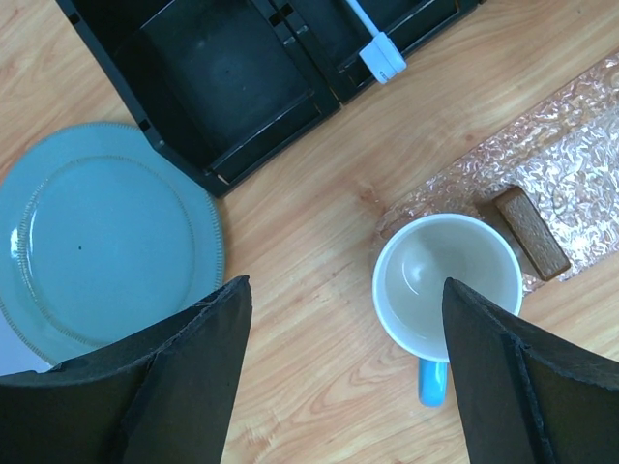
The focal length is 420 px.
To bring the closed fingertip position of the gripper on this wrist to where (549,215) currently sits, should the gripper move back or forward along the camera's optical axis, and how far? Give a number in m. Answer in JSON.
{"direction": "forward", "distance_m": 0.093}

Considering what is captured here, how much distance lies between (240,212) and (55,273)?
180 mm

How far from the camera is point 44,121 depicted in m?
0.404

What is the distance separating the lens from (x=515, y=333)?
9.1cm

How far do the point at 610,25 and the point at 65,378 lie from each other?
15.32 inches

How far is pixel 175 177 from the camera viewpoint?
0.357 meters

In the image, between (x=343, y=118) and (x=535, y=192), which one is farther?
(x=343, y=118)

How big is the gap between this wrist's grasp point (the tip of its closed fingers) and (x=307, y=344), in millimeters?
222

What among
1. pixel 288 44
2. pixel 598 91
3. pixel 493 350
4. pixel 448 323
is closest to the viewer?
pixel 493 350

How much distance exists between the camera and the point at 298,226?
354mm

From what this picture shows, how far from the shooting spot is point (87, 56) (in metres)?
0.392

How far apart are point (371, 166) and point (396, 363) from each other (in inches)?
6.44

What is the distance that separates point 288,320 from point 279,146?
14.5 cm

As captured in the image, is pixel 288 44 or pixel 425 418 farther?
pixel 425 418

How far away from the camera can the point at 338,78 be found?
296 mm

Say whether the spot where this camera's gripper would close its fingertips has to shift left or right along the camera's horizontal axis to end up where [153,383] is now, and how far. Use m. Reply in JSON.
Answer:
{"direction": "left", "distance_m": 0.040}

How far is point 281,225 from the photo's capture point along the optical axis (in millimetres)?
357

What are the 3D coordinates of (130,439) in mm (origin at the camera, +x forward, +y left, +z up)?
(68, 28, -33)

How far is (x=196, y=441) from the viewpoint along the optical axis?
0.317 feet

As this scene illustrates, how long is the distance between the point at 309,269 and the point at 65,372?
0.932ft

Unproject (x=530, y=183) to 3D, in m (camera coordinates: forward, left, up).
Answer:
(0.245, -0.136, 0.030)

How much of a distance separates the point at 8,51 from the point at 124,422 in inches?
18.34

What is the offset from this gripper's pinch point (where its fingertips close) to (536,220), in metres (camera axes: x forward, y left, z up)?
(0.086, -0.121, 0.025)

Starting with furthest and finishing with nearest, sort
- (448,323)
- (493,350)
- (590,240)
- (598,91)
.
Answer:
1. (598,91)
2. (590,240)
3. (448,323)
4. (493,350)

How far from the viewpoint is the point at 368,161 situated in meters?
0.338

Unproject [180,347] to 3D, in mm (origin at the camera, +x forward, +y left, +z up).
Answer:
(88, 26, -24)
